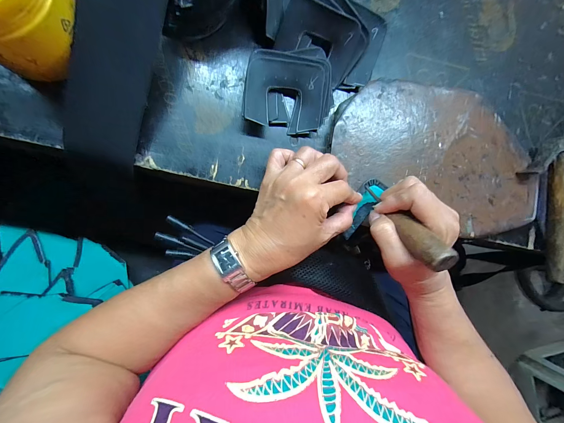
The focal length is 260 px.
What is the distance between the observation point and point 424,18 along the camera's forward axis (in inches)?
12.70

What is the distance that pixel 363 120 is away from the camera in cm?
28.9

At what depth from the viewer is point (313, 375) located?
0.547 ft

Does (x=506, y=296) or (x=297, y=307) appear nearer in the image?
(x=297, y=307)

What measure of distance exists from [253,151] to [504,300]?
1.428 meters

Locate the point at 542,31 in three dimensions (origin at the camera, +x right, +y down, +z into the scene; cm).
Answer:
(35.6, -24.7, 34.9)

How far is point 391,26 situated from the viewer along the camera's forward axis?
12.46 inches

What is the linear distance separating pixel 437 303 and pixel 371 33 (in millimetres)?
297

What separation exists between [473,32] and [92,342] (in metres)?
0.555

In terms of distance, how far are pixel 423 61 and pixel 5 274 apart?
2.271ft

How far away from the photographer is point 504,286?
1.147 metres

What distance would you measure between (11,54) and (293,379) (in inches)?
12.80

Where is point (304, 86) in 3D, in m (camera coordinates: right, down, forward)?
(0.025, -0.137, 0.281)

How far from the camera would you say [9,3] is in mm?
174

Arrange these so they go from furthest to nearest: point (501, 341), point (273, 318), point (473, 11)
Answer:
point (501, 341)
point (473, 11)
point (273, 318)

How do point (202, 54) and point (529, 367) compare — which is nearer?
point (202, 54)

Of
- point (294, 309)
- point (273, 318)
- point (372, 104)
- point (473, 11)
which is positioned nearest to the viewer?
point (273, 318)

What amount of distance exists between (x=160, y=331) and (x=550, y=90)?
567mm

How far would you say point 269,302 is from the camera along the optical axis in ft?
0.868

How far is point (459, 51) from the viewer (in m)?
0.331

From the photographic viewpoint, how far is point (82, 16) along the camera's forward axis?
0.699 ft

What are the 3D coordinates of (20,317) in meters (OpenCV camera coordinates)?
(-0.398, 0.162, 0.389)

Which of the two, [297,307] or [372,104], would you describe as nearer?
[297,307]
